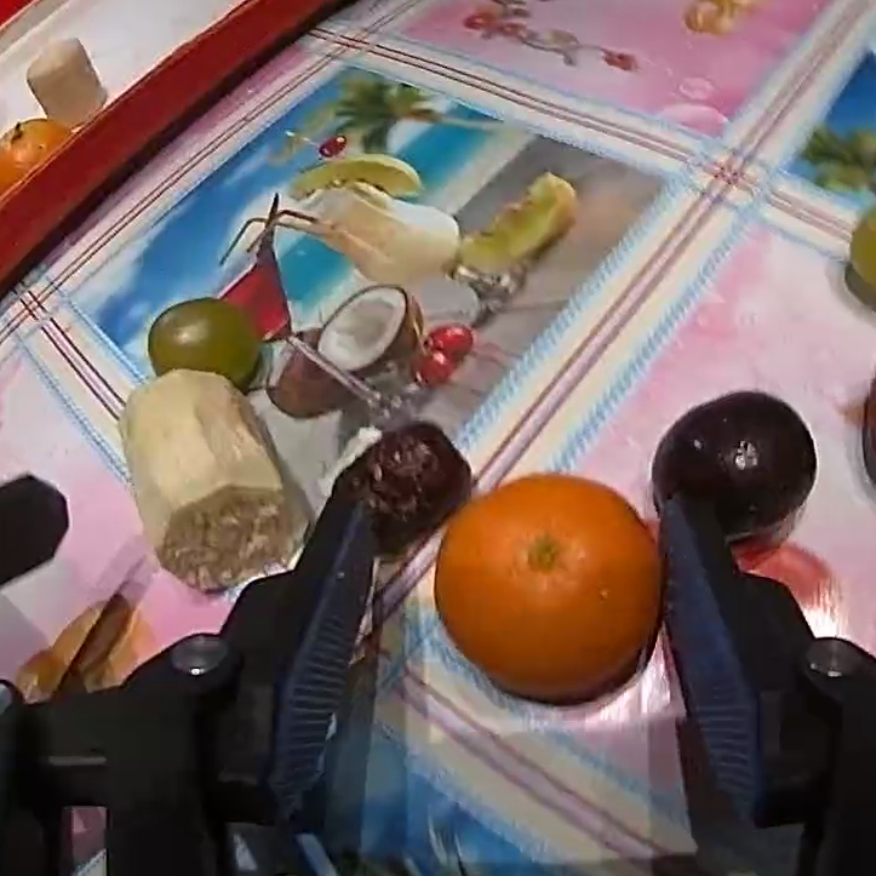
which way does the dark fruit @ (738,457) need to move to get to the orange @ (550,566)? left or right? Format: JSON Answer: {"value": "left"}
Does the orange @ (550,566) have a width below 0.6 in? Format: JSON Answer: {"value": false}
